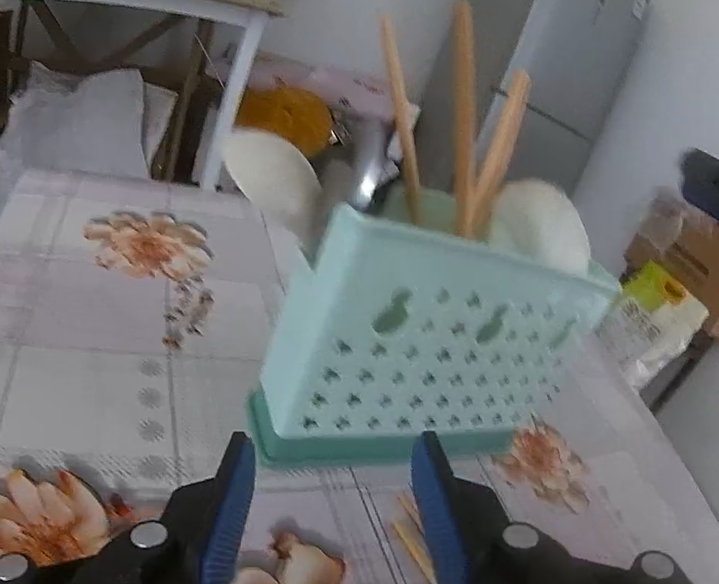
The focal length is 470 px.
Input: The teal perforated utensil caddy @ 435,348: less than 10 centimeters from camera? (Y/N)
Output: N
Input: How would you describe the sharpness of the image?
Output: Soft and somewhat blurred.
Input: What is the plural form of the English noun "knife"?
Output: The plural form of "knife" is "knives".
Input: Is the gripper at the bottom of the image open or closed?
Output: It is open.
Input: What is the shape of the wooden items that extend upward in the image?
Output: They are long, thin and straight, like sticks.
